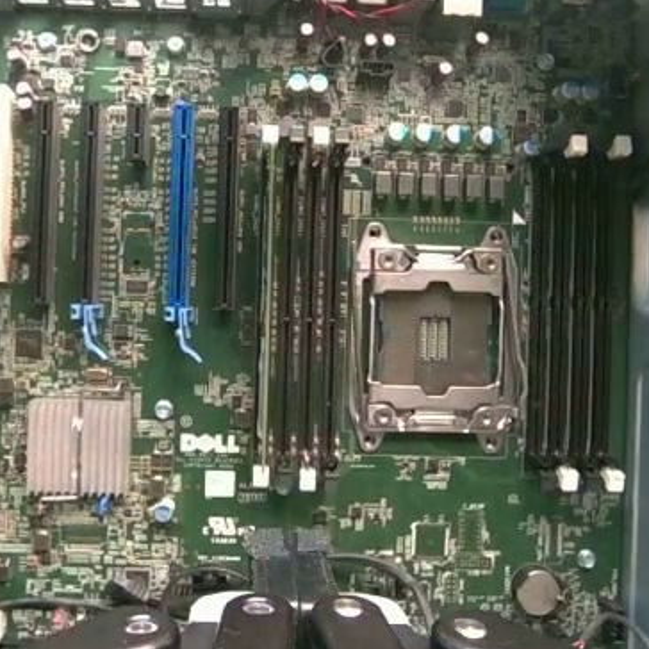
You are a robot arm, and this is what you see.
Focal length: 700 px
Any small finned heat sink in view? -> Yes.
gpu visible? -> No.
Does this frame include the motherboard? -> Yes.
